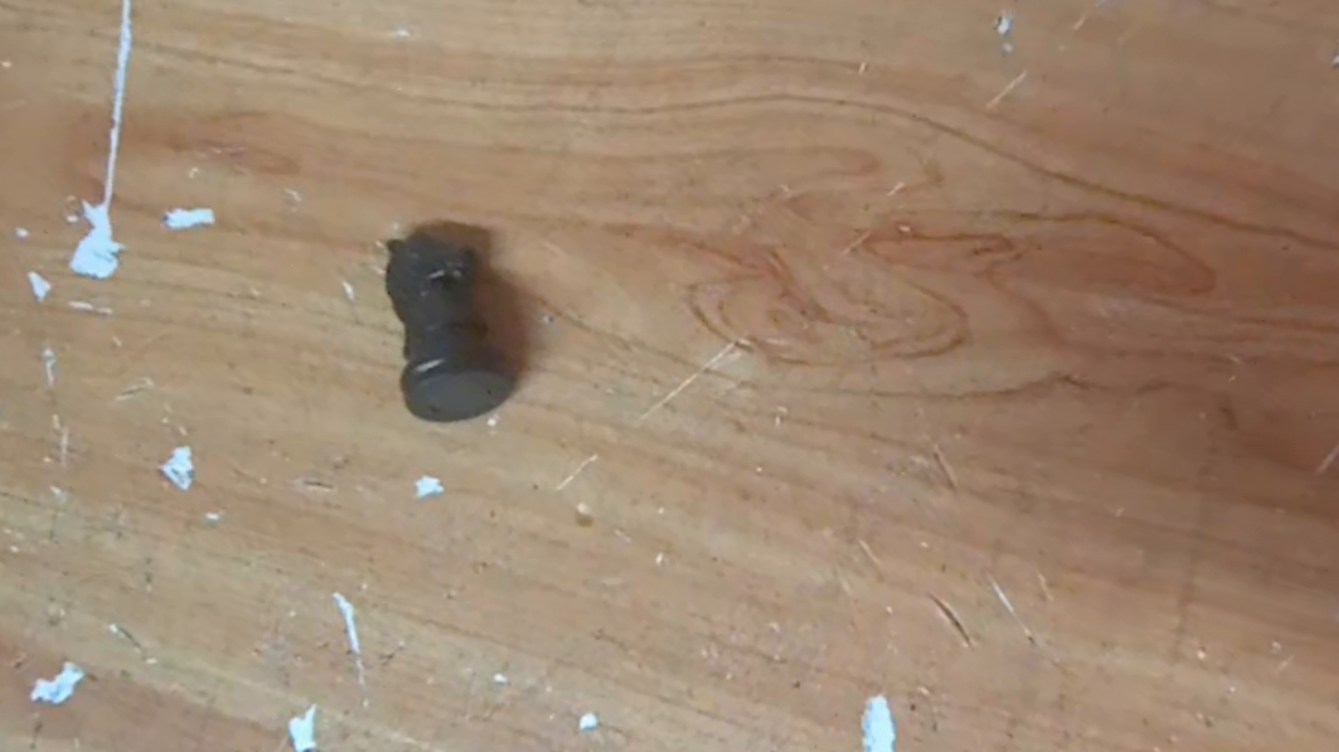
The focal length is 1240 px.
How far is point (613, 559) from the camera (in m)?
0.207
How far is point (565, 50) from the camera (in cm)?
21.6
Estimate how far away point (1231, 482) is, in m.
0.186
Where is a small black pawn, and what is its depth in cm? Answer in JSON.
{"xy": [453, 383], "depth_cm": 20.2}
